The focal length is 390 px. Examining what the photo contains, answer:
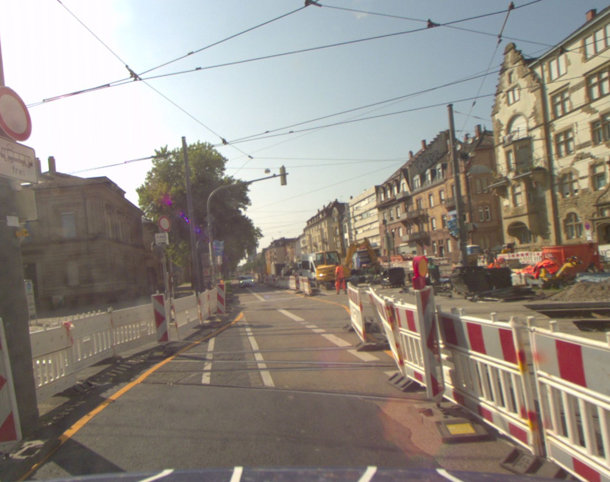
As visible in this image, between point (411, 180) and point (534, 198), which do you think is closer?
point (534, 198)

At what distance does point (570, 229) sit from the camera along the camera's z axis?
132ft

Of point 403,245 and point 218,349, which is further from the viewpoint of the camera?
point 403,245

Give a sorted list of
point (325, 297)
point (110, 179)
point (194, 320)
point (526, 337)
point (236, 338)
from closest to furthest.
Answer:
point (526, 337) → point (236, 338) → point (194, 320) → point (325, 297) → point (110, 179)

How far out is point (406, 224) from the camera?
70723 mm

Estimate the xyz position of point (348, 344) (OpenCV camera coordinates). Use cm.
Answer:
(87, 230, 888)

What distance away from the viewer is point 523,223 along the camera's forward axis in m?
45.0

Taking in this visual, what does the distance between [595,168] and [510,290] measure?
93.7 ft

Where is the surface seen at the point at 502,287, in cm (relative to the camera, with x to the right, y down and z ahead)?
(672, 171, 1522)

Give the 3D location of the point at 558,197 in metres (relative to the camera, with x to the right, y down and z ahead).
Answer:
(22.29, -3.74, 40.75)

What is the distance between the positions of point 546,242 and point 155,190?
130 feet

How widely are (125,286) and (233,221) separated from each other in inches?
570

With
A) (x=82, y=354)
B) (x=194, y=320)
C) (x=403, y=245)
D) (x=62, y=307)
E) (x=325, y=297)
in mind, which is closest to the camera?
(x=82, y=354)

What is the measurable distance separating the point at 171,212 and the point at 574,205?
37325 millimetres

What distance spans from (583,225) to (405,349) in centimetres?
4053

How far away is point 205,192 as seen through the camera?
138ft

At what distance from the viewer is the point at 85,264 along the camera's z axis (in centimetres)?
2928

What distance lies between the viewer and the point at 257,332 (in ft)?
37.2

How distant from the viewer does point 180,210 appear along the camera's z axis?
39.1 m

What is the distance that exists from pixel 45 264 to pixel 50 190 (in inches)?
231

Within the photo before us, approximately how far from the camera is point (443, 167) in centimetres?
5918

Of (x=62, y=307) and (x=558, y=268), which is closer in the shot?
(x=558, y=268)

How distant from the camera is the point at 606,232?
122 feet
